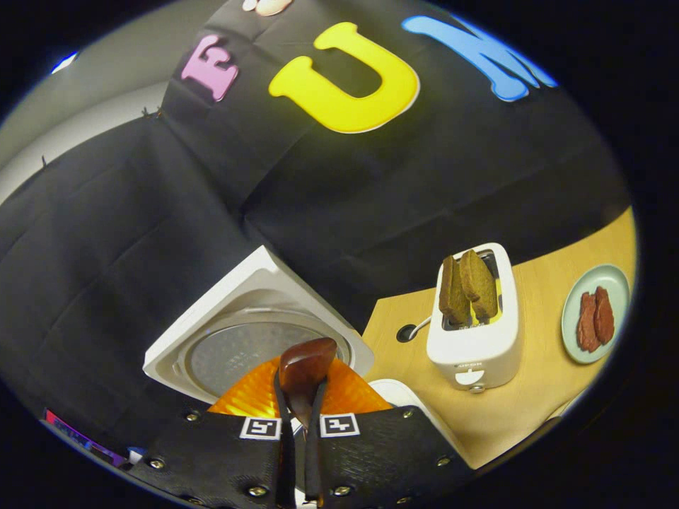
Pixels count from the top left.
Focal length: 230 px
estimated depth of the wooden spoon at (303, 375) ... 9.2cm.
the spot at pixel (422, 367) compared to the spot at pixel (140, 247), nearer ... The spot at pixel (422, 367).
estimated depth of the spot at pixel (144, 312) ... 57.9cm.
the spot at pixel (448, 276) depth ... 31.7cm.
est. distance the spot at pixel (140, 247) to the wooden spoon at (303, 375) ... 86.8cm.
